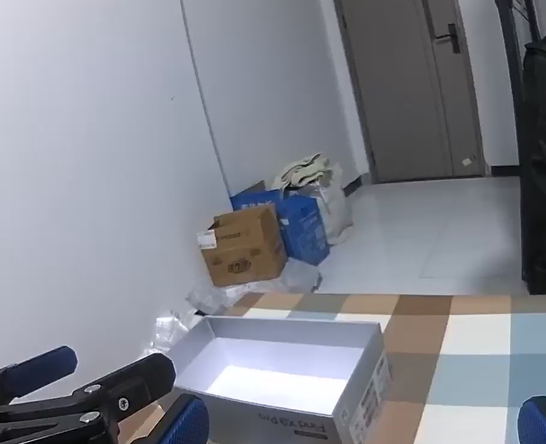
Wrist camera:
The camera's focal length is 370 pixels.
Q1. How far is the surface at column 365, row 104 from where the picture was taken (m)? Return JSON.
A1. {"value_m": 2.528}

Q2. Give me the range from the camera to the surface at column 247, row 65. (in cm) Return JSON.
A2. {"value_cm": 170.2}

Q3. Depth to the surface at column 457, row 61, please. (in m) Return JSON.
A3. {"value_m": 2.055}

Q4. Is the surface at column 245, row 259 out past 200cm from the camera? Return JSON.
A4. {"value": false}

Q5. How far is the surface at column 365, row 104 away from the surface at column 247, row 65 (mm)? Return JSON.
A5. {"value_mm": 1138}

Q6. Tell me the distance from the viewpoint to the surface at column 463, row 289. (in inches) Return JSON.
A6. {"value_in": 42.1}

